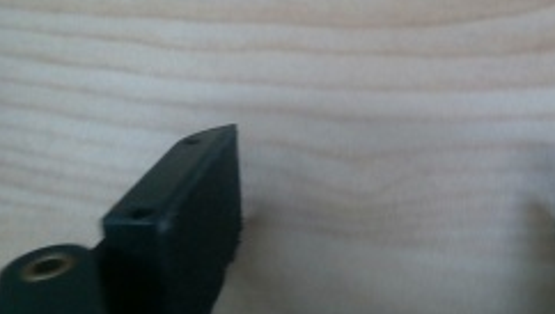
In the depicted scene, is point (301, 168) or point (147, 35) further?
point (147, 35)

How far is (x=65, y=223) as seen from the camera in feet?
0.380

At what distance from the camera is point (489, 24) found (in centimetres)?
12.4

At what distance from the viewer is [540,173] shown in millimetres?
104

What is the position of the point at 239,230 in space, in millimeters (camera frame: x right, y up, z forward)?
(-7, -15, 106)

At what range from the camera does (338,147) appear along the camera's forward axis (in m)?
0.114

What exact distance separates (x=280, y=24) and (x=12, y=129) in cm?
7.0

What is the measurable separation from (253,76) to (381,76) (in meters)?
0.032

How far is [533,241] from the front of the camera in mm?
98

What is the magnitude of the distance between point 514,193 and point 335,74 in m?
0.051

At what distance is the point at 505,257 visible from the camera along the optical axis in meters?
0.097

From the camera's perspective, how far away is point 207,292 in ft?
0.255

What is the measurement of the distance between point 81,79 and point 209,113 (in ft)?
0.116

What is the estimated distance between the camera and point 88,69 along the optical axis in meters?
0.134

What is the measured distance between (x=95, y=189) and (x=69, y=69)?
36 mm

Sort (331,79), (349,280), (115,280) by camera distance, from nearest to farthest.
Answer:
(115,280)
(349,280)
(331,79)

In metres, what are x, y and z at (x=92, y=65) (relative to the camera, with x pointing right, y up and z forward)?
(-0.046, 0.024, 0.135)

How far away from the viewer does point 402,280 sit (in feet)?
0.325

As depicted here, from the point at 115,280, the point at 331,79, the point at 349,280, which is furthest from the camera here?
the point at 331,79

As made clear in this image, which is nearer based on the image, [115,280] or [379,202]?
[115,280]

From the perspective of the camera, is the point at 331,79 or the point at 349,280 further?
the point at 331,79

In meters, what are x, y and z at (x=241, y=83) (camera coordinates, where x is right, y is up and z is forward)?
(-0.008, 0.018, 0.126)

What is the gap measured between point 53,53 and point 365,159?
86 mm
